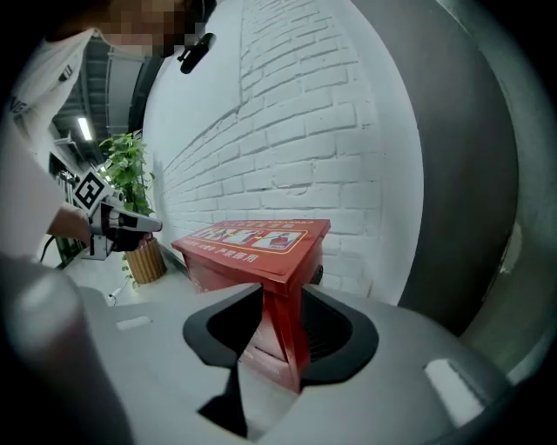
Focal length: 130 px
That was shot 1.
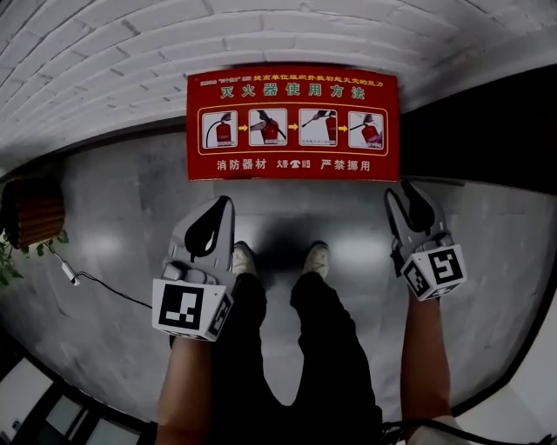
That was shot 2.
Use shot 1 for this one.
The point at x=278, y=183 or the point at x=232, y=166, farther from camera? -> point at x=232, y=166
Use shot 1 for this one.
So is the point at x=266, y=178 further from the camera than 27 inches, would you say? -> No.
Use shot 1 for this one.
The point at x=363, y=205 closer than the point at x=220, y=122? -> Yes.
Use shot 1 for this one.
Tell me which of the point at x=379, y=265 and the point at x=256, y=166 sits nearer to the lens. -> point at x=379, y=265
